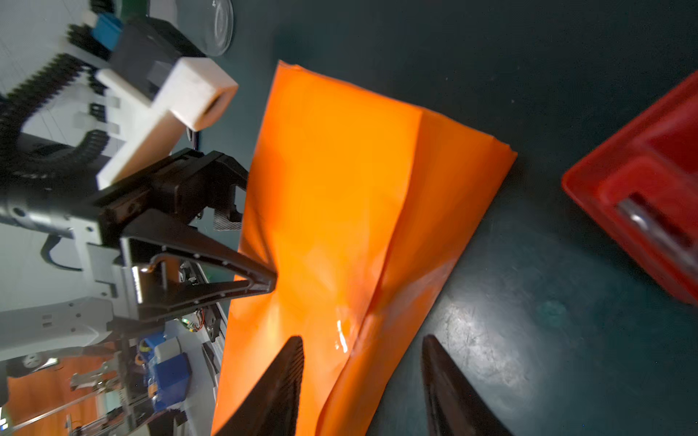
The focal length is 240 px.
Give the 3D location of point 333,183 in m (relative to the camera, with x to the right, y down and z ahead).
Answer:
(-0.008, -0.013, 0.111)

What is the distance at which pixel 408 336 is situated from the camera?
0.506ft

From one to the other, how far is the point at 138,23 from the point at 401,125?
5.53 inches

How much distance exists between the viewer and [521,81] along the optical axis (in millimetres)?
129

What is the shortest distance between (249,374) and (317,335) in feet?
0.307

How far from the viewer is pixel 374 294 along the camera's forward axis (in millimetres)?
99

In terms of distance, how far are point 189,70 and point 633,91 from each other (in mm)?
207

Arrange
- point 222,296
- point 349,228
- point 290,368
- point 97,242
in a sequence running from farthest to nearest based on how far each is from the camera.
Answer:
point 222,296 → point 97,242 → point 349,228 → point 290,368

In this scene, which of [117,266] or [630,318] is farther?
[117,266]

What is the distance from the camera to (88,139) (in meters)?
0.146

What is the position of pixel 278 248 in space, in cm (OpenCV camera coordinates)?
(-4.5, 1.9, 15.3)

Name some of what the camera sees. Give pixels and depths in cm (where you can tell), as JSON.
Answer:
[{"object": "red tape dispenser", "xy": [642, 210]}, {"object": "wrapping paper", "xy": [339, 170], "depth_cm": 10.7}]

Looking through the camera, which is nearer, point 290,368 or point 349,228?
point 290,368

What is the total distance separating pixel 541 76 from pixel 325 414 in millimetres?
194

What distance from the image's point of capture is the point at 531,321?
0.130m

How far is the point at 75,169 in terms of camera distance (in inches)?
5.77

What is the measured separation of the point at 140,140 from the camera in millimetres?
134

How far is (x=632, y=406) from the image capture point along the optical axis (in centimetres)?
10.8
